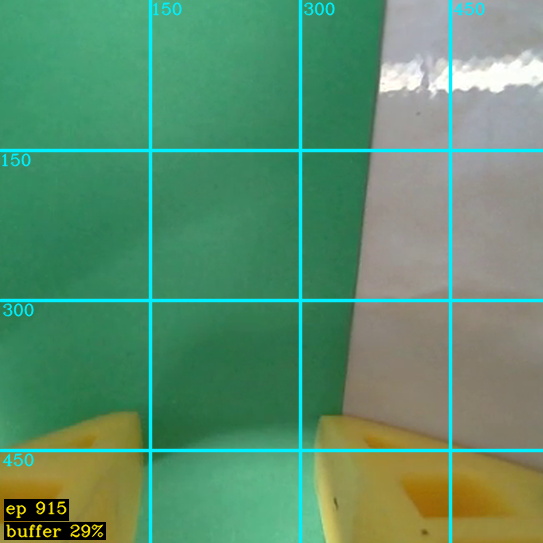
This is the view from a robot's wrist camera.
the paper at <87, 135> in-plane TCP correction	2.2 centimeters left, 4.8 centimeters up
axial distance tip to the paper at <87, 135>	1.3 centimeters
